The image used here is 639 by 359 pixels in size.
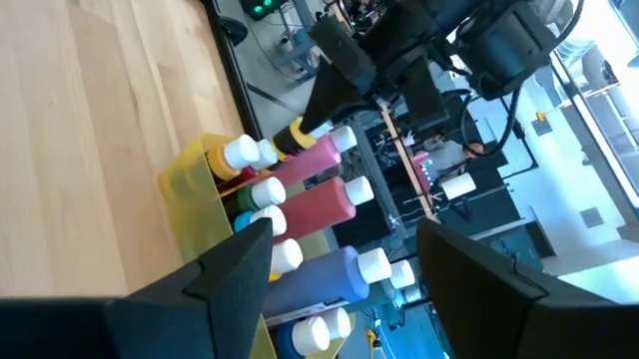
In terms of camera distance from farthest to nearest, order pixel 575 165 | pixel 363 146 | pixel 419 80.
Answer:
pixel 575 165, pixel 363 146, pixel 419 80

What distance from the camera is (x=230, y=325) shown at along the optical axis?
0.068 meters

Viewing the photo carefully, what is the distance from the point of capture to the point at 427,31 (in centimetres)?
27.8

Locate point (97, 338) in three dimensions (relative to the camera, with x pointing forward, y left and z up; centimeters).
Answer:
(3.4, 2.3, -1.7)

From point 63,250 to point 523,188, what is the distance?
4202mm

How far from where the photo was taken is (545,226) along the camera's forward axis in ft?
11.732

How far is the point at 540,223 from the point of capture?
3.589 meters

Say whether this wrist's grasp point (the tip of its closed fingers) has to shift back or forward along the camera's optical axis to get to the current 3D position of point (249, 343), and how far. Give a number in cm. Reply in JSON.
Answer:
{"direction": "back", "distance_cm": 2.7}

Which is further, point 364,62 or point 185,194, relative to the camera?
point 185,194

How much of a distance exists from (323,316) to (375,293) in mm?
76

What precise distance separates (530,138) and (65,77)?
4.199 metres

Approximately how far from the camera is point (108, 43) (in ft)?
1.091

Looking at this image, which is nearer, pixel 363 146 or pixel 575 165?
pixel 363 146

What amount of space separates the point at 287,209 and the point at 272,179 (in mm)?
71

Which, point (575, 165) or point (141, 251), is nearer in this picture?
point (141, 251)

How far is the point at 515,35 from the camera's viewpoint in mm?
277

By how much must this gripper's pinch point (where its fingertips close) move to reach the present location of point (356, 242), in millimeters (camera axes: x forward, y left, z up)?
(2732, -329, -555)

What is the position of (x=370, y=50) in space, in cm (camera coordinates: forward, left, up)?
(29.4, -4.8, 11.5)

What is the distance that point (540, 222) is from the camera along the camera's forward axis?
3.588m

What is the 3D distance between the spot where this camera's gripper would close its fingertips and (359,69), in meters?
0.164

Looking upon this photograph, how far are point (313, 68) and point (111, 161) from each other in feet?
12.389

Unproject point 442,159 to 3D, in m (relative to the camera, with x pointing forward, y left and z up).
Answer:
(3.061, -1.178, 0.172)

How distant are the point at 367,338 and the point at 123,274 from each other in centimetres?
270.6

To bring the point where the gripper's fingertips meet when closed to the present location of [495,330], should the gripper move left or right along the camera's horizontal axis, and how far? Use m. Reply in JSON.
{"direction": "right", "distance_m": 0.027}

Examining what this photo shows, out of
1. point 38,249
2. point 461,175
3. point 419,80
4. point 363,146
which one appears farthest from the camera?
point 363,146

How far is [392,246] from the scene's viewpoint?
347.4 cm

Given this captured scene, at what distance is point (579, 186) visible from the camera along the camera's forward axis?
344.5cm
